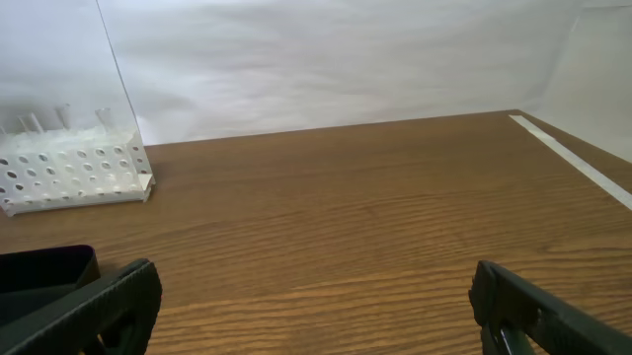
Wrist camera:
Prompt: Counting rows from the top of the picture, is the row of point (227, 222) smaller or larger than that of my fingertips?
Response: The row number is smaller for point (227, 222).

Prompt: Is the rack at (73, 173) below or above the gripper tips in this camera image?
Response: The rack at (73, 173) appears above the gripper tips in the camera image.

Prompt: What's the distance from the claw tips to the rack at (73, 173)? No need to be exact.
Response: approx 449mm

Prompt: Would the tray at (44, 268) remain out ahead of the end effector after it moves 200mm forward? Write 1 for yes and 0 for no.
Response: 0

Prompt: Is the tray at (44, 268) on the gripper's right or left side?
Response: Going by the photo, left.

